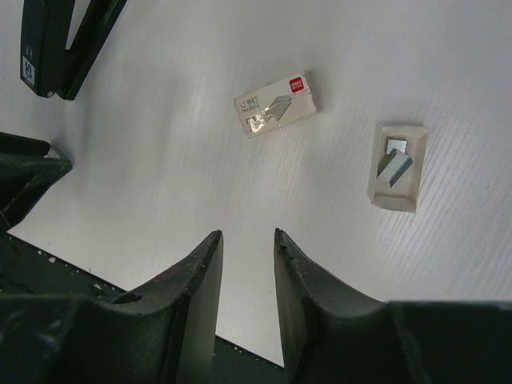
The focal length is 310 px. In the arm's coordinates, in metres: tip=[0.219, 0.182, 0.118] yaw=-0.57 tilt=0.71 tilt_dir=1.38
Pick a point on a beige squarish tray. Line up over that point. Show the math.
Beige squarish tray: pixel (401, 198)
Going straight down, the gripper lands at: (291, 191)
Gap right in the image ≈ 0.079 m
Gap up in the image ≈ 0.002 m
Image right, in the arm's axes = (cos(yaw), sin(yaw)) = (cos(-0.57), sin(-0.57)) = (0.842, -0.540)
Image up, in the arm's axes = (-sin(yaw), cos(yaw)) = (0.540, 0.842)
Move = gap right · image right + gap up · image up = 0.079 · (0.842, -0.540) + 0.002 · (0.540, 0.842) = (0.068, -0.041) m
New position = tip + move = (0.219, 0.182) + (0.068, -0.041) = (0.287, 0.141) m
Length of the move = √(0.068² + (-0.041)²) = 0.079 m
Already lined up (within 0.02 m)? 0.079 ≥ 0.02, so no
